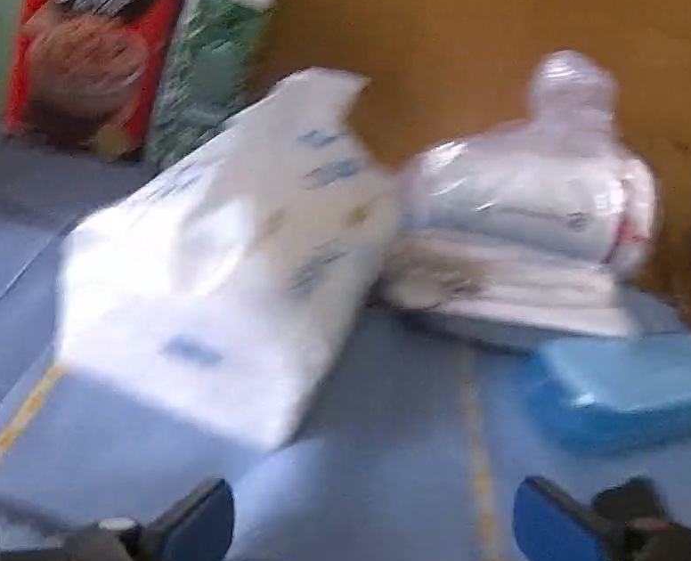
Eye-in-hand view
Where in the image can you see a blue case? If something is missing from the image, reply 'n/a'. (637, 393)
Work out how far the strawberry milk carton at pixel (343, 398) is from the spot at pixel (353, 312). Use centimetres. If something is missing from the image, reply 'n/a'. n/a
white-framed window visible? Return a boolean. False
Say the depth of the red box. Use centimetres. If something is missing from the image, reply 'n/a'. 33.4 cm
